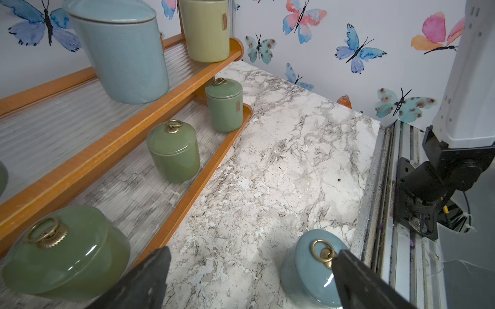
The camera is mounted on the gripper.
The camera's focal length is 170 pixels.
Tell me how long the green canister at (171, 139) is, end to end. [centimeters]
My estimate is 9.7 cm.
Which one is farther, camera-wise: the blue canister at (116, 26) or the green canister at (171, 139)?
It's the green canister.
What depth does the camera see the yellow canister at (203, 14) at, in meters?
Estimated at 0.256 m.
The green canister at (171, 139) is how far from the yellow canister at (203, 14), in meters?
The distance is about 0.181 m.
